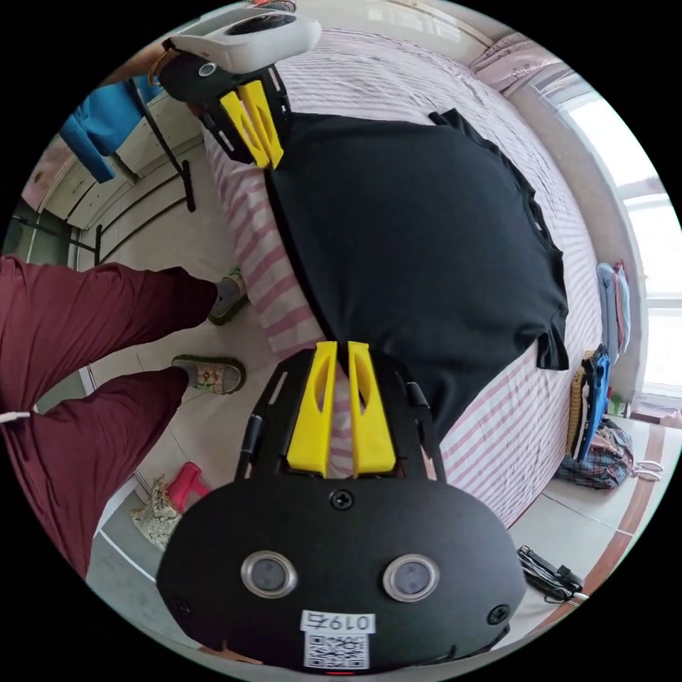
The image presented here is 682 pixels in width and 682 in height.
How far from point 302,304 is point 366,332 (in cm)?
7.2

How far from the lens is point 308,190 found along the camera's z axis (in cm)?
18.8

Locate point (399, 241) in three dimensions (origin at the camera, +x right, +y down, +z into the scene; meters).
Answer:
(0.066, -0.123, 0.212)

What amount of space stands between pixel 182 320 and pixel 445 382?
0.614 metres

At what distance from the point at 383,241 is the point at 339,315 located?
10.1 centimetres

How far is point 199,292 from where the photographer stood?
1.547 feet

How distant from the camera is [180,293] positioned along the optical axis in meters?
0.395

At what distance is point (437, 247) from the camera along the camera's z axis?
22.6cm

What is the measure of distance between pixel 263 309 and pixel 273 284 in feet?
0.149

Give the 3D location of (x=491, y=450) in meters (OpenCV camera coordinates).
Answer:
(0.282, 0.197, 0.285)

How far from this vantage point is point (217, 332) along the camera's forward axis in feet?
2.384

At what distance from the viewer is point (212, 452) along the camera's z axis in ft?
2.471

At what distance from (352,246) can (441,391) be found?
0.673 ft

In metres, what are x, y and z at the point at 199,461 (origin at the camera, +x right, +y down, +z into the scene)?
(-0.718, 0.571, 0.735)

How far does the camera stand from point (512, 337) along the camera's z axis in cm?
27.6

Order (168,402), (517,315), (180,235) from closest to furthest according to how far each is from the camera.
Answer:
(517,315) → (168,402) → (180,235)

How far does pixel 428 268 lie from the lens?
22.2 centimetres

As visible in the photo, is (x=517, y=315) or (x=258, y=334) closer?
(x=517, y=315)

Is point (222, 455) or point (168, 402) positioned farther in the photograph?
point (222, 455)

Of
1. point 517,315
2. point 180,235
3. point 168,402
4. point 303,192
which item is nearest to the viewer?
point 303,192

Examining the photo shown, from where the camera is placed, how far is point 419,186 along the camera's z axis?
8.58 inches

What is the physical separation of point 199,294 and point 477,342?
657 millimetres

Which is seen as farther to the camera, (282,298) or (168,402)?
(168,402)
